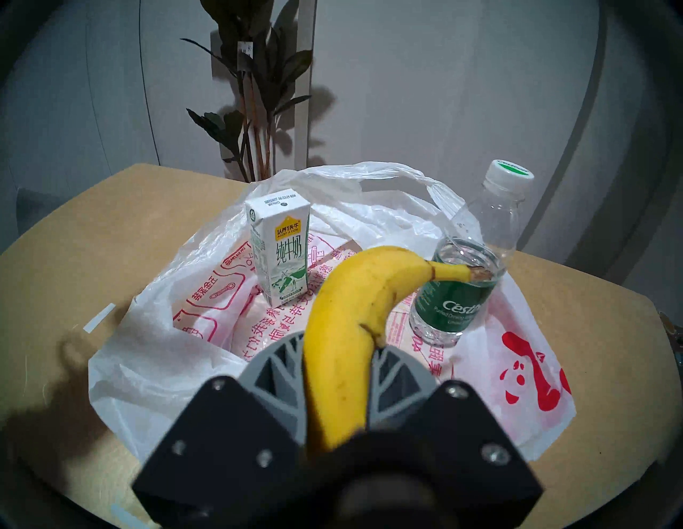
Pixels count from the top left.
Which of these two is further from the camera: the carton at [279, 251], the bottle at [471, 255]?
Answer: the carton
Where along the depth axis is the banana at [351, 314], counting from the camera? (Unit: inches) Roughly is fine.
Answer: 4 inches
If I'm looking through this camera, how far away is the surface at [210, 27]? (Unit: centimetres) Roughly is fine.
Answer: 119 centimetres
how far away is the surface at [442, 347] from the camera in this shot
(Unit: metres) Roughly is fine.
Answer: 0.27 metres
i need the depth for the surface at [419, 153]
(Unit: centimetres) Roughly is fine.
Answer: 140 centimetres
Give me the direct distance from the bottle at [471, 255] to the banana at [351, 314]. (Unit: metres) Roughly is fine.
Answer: 0.14 metres
